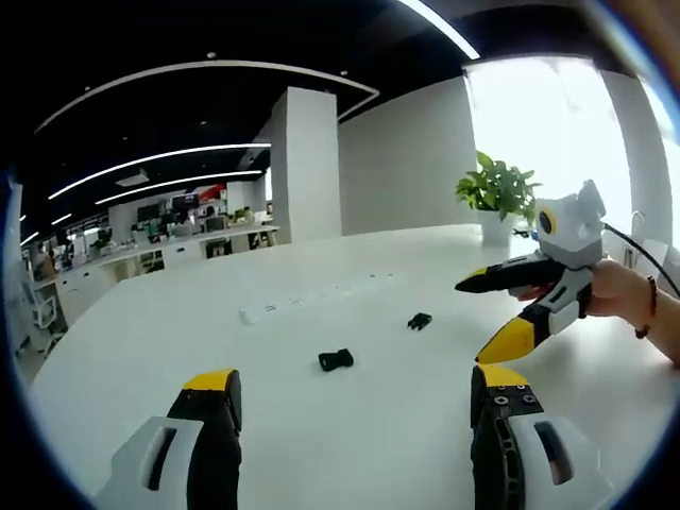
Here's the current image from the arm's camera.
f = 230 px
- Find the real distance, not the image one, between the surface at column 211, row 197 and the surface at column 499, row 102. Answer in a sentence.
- It comes to 5.96 meters.
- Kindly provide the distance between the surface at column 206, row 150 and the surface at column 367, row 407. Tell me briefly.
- Somewhere around 5.22 meters.
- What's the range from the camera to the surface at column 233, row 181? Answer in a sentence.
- It's 4.74 meters away.
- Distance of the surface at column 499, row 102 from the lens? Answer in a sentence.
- The surface at column 499, row 102 sits about 1.47 meters away.
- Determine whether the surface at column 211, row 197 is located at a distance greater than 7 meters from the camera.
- No
